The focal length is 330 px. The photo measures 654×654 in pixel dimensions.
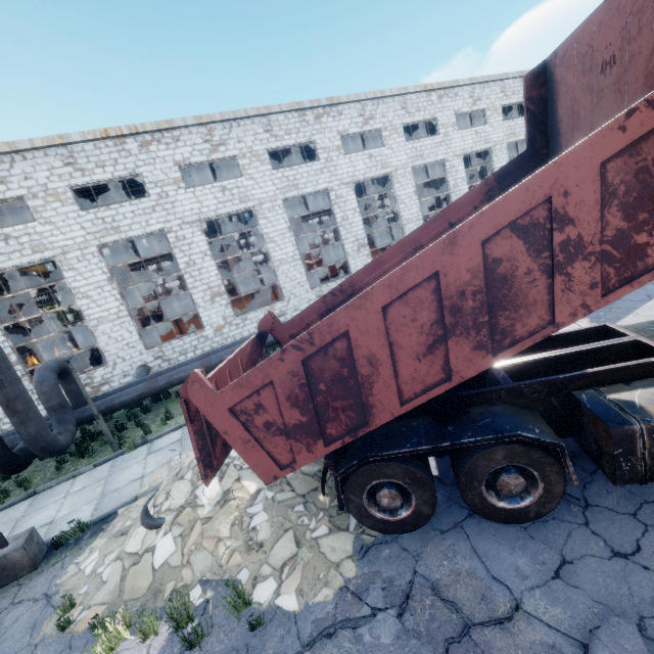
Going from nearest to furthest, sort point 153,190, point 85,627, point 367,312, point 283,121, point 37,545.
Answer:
point 367,312
point 85,627
point 37,545
point 153,190
point 283,121

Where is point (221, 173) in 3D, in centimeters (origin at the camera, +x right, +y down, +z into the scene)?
(-742, -1080, 2295)

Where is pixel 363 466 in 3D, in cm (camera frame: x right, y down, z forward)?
(49, 189, 443)

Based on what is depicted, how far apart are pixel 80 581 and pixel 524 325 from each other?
796 cm

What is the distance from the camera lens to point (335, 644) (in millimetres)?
3686

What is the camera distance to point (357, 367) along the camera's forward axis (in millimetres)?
3783

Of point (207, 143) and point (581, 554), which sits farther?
point (207, 143)

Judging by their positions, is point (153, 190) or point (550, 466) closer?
point (550, 466)

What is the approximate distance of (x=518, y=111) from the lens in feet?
84.7

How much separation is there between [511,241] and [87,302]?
16.9 m

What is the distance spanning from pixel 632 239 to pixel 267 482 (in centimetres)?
492

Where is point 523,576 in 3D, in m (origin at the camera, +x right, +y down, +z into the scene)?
(2.25, 2.86, 3.74)

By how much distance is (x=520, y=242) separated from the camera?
10.4 ft

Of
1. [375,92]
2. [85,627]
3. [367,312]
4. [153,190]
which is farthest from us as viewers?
[375,92]

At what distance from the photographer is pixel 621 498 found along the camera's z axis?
429 centimetres

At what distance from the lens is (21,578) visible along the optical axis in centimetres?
618

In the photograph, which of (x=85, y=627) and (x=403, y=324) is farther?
(x=85, y=627)

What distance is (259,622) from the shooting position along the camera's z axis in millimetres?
4039

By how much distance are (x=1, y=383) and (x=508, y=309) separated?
36.3 ft

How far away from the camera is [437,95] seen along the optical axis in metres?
21.0

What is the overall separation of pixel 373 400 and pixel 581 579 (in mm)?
2958

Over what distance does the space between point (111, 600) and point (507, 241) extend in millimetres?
7410

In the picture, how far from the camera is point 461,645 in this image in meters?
3.36
